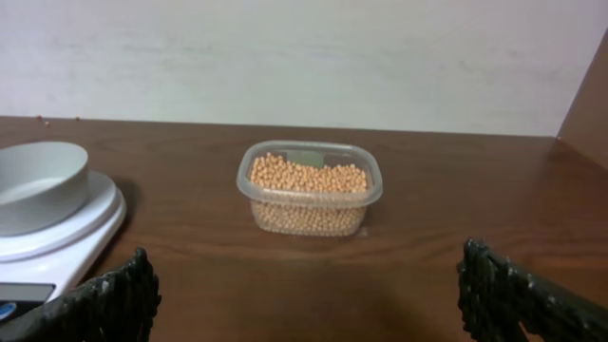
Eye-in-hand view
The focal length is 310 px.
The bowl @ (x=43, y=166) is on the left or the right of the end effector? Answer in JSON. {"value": "left"}
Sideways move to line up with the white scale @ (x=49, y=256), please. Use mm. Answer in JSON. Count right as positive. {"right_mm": -240}
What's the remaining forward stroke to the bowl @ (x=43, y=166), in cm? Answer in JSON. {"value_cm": 24.4}
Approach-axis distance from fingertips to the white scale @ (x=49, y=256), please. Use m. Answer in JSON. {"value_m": 0.156}
